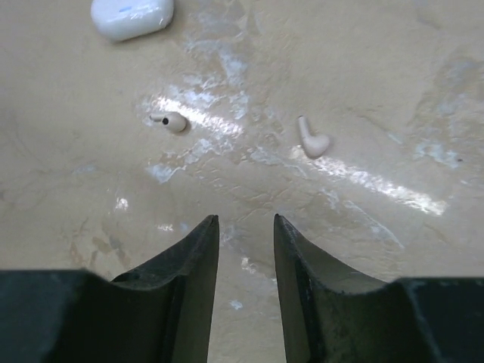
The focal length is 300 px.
What's the left-right separation from the fingertips to the charging case at (119, 19) (cm)? A rough figure will do.
Answer:
Left 10 cm
fingertips to the charging case at (119, 19), forward component along the gripper's pointing direction only (cm)? A rough figure will do.
Answer:
About 16 cm
how much further forward from the jaw tips to the earbud at (174, 121)
Answer in cm. A rough figure will do.
Answer:
About 10 cm
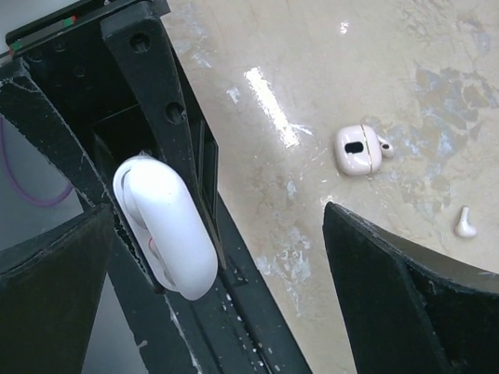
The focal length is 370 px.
What's the left-right separation from the fingertips to the earbud at (465, 229) (cm)? A rough figure will do.
Answer:
Right 24 cm
fingertips to the earbud at (465, 229), forward component along the gripper's pointing direction only (cm)? A rough figure will do.
Answer:
About 10 cm
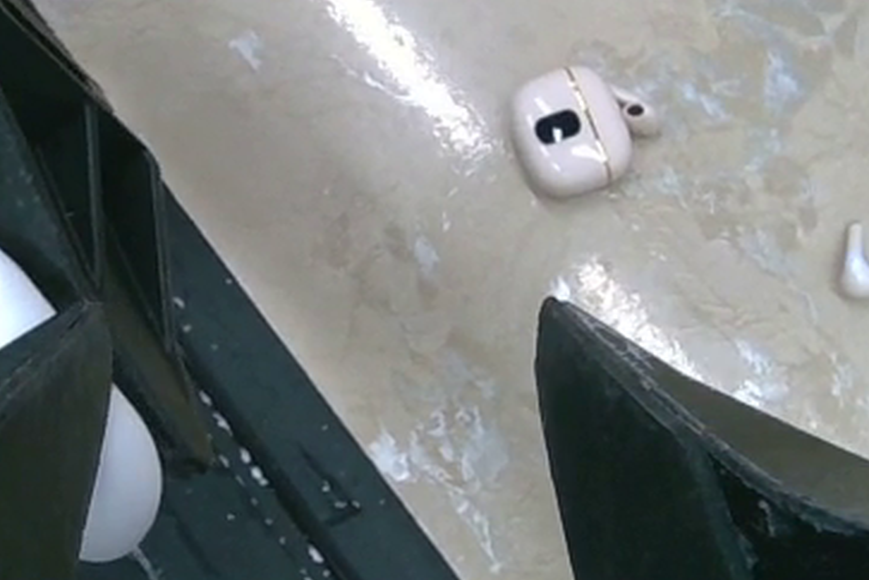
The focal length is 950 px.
What's the left-right separation from the fingertips to the earbud at (865, 279) (cm)? A rough figure will do.
Answer:
Right 21 cm
fingertips to the earbud at (865, 279), forward component along the gripper's pointing direction only (cm)? A rough figure will do.
Answer:
About 13 cm
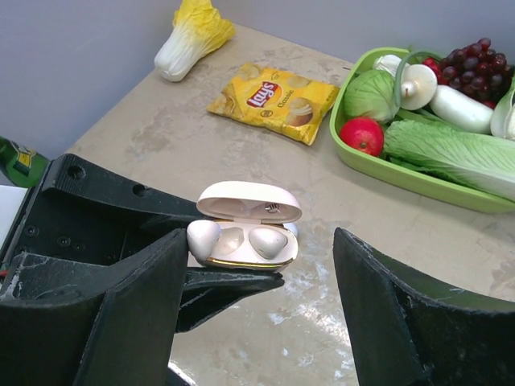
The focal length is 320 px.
What's the left-right separation from the fingertips to the charging case at (238, 204) (cm)? A rough figure will do.
Answer:
Left 1 cm
fingertips to the charging case at (238, 204), forward component along the gripper's pointing direction only (cm)? A rough figure will do.
Answer:
About 2 cm
